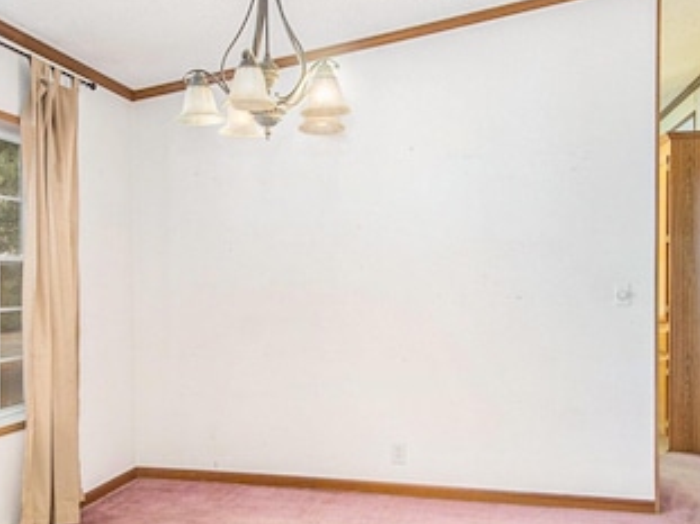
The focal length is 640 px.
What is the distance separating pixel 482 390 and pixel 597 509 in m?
0.94

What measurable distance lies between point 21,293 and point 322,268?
168 cm

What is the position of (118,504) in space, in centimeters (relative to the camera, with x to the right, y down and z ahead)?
(-138, 147, 385)

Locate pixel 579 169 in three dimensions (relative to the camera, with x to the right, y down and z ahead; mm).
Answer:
(1334, -523, 3673)

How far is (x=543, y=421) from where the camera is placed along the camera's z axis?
365 centimetres

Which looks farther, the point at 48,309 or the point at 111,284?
the point at 111,284

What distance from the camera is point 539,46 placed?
3796 millimetres

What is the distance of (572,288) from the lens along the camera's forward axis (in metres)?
3.65

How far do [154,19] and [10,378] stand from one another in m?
2.03

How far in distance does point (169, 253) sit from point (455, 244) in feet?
6.30

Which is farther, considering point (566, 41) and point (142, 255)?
point (142, 255)

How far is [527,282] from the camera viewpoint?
12.2 feet

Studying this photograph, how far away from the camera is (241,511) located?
366 cm

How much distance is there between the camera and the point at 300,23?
3.76m

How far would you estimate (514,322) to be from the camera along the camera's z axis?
373cm

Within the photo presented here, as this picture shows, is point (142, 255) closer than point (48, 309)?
No

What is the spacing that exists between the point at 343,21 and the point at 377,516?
2818 millimetres

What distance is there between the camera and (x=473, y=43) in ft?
12.8

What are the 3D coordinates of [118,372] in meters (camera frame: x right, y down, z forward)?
(-1.49, 0.73, 4.25)

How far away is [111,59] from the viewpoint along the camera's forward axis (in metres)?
3.94

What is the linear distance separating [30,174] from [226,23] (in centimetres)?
125
